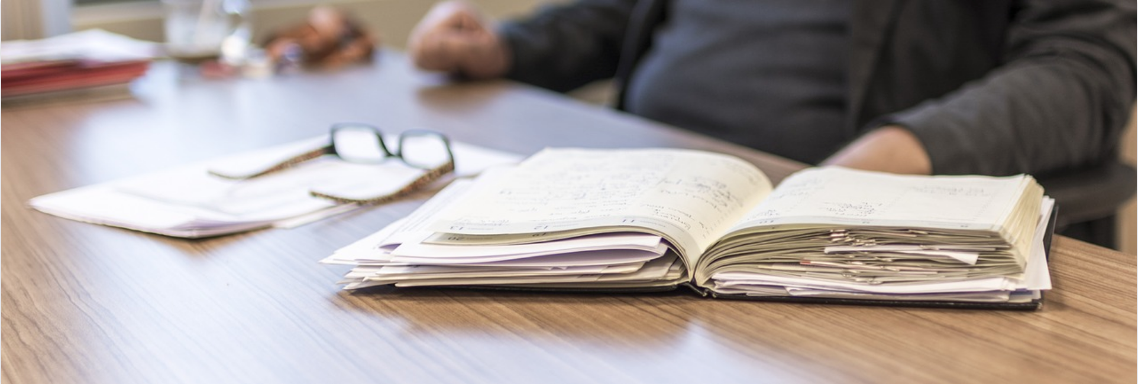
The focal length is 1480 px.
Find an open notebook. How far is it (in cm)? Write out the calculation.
Location: (721, 234)
Endpoints: (329, 257), (1046, 240)
Span in pixels = sqrt((1046 - 329)^2 + (257 - 240)^2) = 717 px
Physical span ≈ 31.0 cm
Depth = focal length * physical span / span in pixels = 1480 * 31.0 / 717 = 64.0 cm
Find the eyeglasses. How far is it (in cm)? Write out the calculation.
Location: (375, 152)
Endpoints: (209, 173), (453, 152)
Span in pixels = sqrt((453 - 209)^2 + (173 - 152)^2) = 245 px
Physical span ≈ 14.4 cm
Depth = focal length * physical span / span in pixels = 1480 * 14.4 / 245 = 87.0 cm
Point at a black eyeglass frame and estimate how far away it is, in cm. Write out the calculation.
Location: (387, 155)
Endpoints: (212, 173), (453, 159)
Span in pixels = sqrt((453 - 212)^2 + (173 - 159)^2) = 241 px
Physical span ≈ 13.0 cm
Depth = focal length * physical span / span in pixels = 1480 * 13.0 / 241 = 79.8 cm
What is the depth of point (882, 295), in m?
0.620
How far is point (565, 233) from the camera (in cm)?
63.6
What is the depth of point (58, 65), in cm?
108.4
